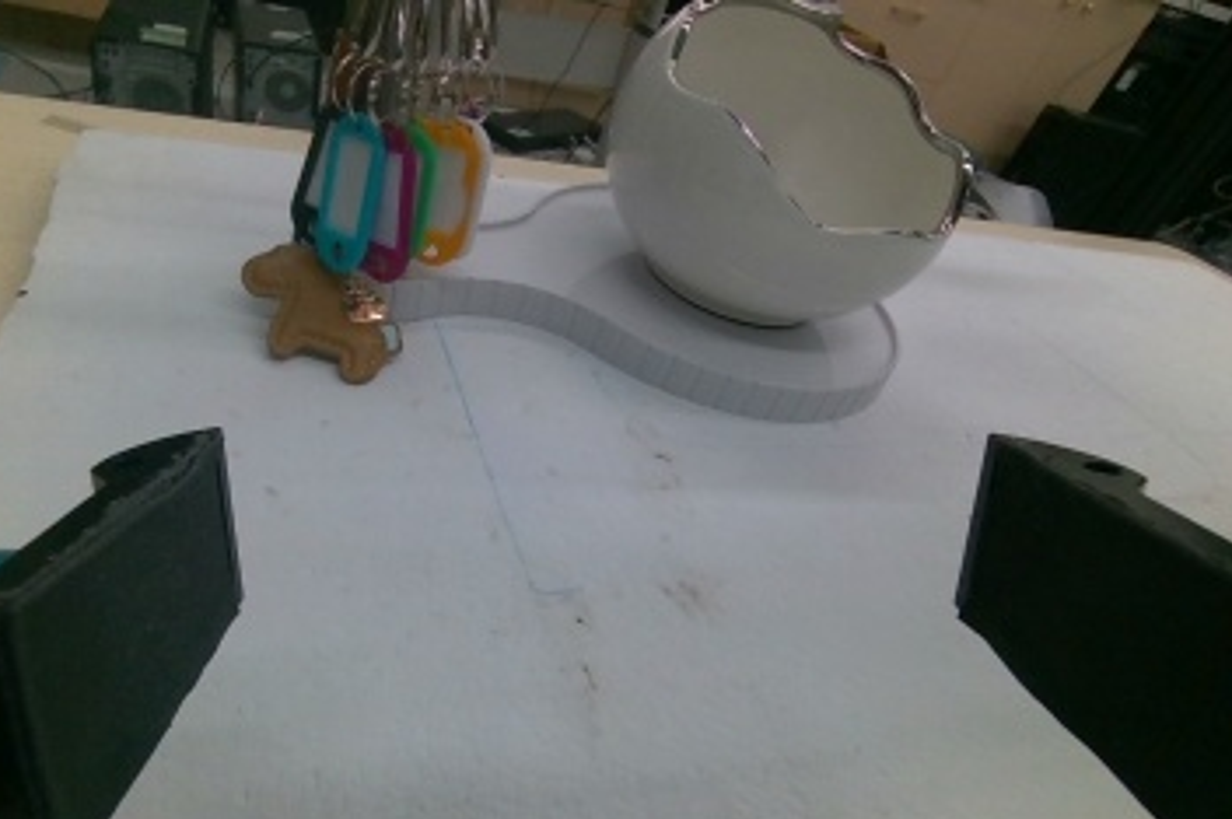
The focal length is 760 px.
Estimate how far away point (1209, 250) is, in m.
2.937
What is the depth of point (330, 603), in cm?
17.6
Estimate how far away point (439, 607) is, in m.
0.183
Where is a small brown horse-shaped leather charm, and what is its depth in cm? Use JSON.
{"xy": [313, 327], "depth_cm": 24.1}
